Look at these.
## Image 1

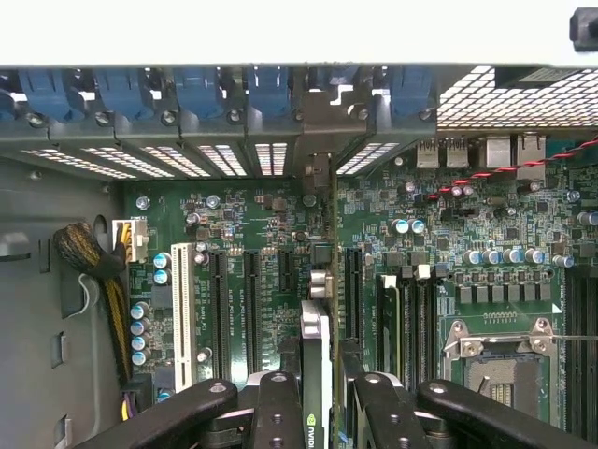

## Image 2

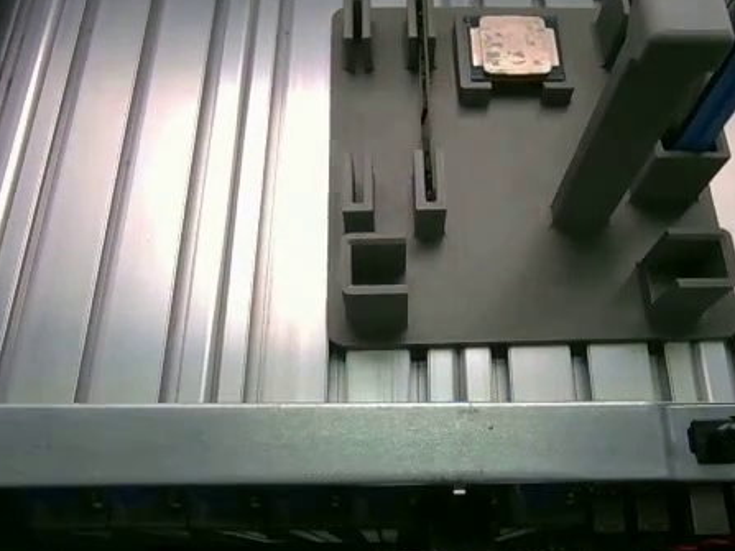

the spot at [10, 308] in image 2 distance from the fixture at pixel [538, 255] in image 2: 27.4 centimetres.
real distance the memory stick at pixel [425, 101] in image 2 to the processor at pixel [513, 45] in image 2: 6.9 centimetres.
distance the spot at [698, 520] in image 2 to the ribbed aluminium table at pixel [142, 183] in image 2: 32.3 centimetres.
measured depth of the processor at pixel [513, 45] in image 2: 38.2 centimetres.
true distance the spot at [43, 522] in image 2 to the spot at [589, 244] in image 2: 27.8 centimetres.
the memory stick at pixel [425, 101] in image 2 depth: 36.3 centimetres.
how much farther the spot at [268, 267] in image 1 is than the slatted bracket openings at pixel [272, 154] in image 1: 7.6 centimetres.
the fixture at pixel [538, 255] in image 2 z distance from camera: 33.9 centimetres.
